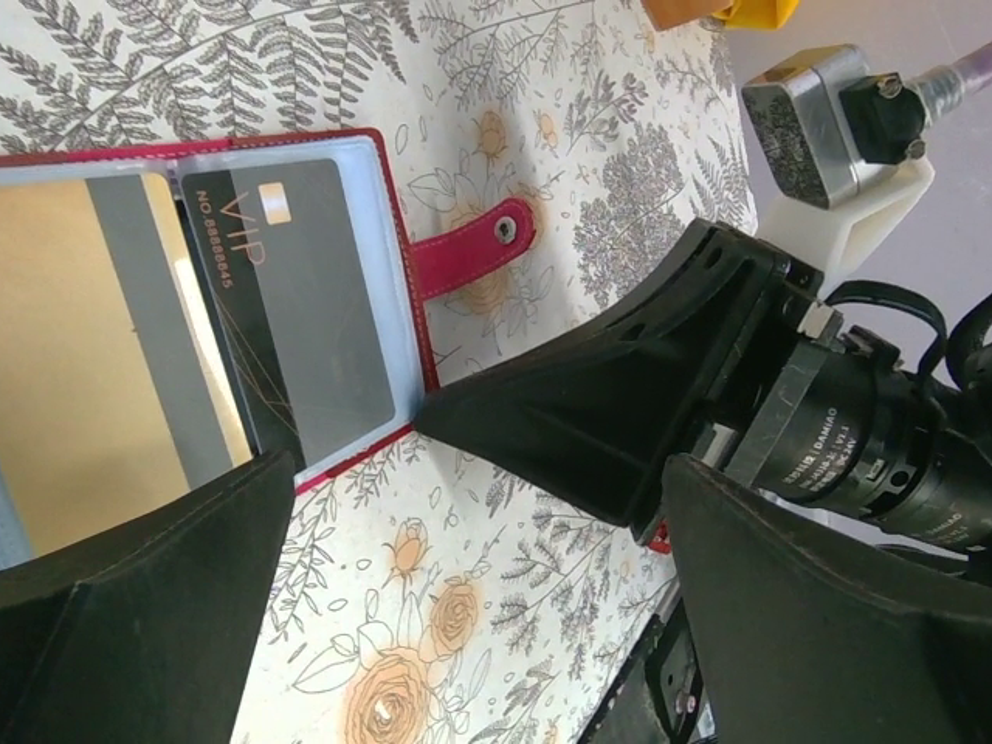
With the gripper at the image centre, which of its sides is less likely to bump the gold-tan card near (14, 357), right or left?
Right
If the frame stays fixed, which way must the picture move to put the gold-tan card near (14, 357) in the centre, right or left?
Right
